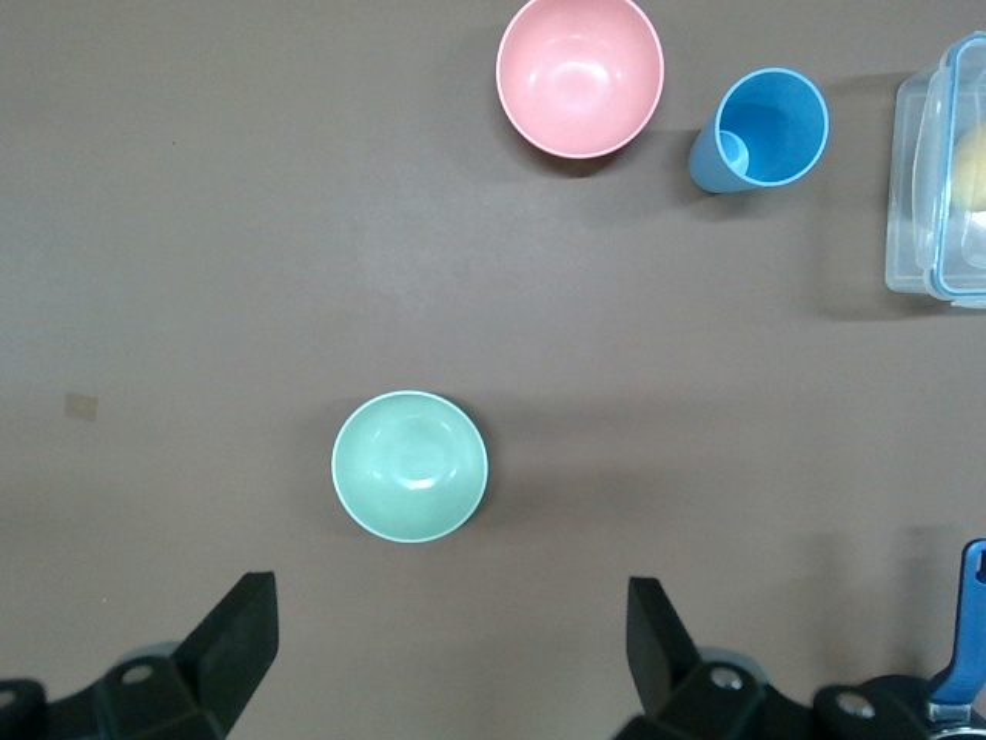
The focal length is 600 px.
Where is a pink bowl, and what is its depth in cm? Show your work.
Position in the image: (581, 73)
Opposite edges: (496, 80), (663, 80)
Span in the image = 663 - 496 = 167 px
True span ≈ 13.5 cm
Depth = focal length * true span / span in the image = 600 * 13.5 / 167 = 48.5 cm
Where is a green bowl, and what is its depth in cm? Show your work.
Position in the image: (412, 467)
Opposite edges: (332, 466), (489, 466)
Span in the image = 489 - 332 = 157 px
True span ≈ 13.9 cm
Depth = focal length * true span / span in the image = 600 * 13.9 / 157 = 53.1 cm
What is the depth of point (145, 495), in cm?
57.4
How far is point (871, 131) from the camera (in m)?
0.535
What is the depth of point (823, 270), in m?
0.549
